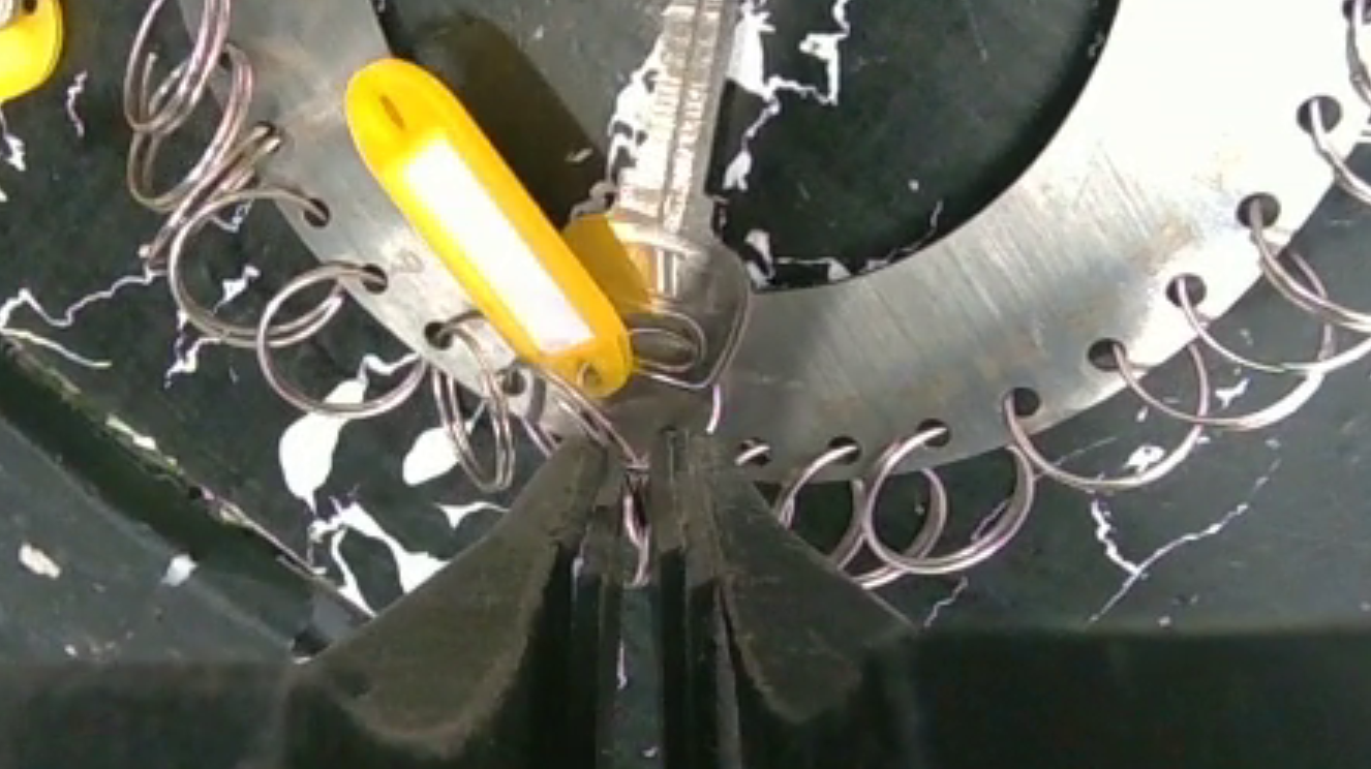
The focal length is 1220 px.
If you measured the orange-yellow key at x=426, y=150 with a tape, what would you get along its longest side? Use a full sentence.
The overall length of the orange-yellow key at x=426, y=150 works out to 4.9 cm.
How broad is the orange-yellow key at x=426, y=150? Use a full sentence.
The orange-yellow key at x=426, y=150 measures 1.3 cm across.
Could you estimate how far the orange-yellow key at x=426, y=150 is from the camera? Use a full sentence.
The camera sees the orange-yellow key at x=426, y=150 at a depth of 14.2 cm.
